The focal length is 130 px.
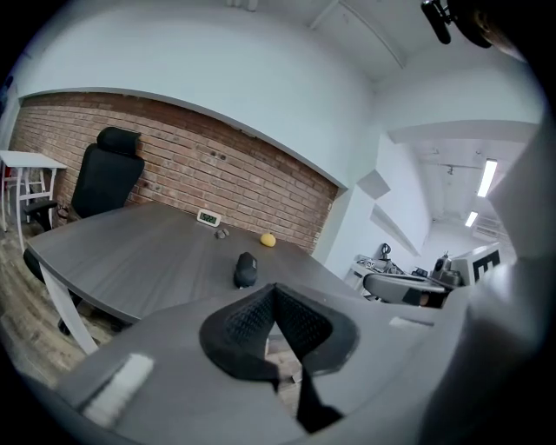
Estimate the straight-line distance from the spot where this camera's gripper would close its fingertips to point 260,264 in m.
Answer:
0.45

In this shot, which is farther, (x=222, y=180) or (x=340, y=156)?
(x=340, y=156)

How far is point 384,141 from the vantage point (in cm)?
91.5

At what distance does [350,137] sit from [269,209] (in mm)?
1028

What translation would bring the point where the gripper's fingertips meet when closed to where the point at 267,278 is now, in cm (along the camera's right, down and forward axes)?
(-3.8, 15.8, 34.1)

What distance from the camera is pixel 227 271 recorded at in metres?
0.39

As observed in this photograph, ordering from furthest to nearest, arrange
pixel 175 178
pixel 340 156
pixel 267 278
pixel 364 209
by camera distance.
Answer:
pixel 364 209 > pixel 340 156 > pixel 175 178 > pixel 267 278

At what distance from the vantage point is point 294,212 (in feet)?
3.64

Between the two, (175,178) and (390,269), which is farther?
(390,269)

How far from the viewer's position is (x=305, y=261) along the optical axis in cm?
80.5

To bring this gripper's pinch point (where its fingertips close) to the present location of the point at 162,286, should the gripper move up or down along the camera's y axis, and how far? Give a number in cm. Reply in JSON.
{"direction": "down", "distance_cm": 9.3}

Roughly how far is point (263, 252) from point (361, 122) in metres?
1.60

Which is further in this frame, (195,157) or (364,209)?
(364,209)

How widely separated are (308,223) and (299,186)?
1.173 ft

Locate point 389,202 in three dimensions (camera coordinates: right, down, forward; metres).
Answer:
(1.528, -0.245, 1.420)

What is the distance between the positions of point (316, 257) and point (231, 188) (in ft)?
3.23

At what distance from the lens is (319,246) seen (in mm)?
1237

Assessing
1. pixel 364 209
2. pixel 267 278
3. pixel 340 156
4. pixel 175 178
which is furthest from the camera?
pixel 364 209

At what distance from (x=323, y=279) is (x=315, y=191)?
2.568 ft

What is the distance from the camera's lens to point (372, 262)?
1206mm

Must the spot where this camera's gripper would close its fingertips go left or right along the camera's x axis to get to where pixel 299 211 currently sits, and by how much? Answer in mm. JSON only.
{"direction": "right", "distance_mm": 200}

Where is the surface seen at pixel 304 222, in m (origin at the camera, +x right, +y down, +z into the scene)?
(0.264, 0.016, 1.171)

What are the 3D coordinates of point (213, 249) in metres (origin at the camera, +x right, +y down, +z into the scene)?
(-0.248, 0.118, 0.488)

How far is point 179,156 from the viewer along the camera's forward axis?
706 mm

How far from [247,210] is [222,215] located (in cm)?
18.1

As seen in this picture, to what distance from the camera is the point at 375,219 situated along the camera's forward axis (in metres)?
1.62

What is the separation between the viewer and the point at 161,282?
0.23 meters
